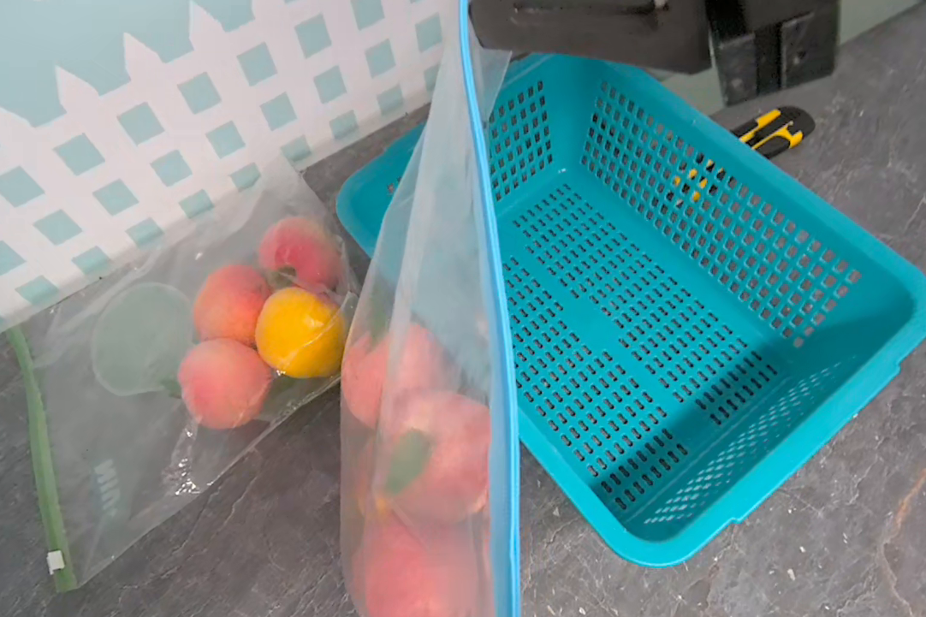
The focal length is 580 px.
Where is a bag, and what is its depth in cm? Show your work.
Pixel: (148, 439)
Edges: (33, 465), (349, 271)
Size in pixels = √((349 − 33)² + (465 − 271)²) = 371 px
True size ≈ 31.6 cm
Distance from the camera = focal length × true size / size in pixels = 580 × 31.6 / 371 = 49.4 cm
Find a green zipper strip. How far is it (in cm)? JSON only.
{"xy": [16, 335], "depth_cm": 55.3}
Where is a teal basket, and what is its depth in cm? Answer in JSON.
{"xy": [718, 317], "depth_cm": 48.4}
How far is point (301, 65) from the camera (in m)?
0.57
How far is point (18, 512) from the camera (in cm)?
48.5
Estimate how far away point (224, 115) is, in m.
0.57
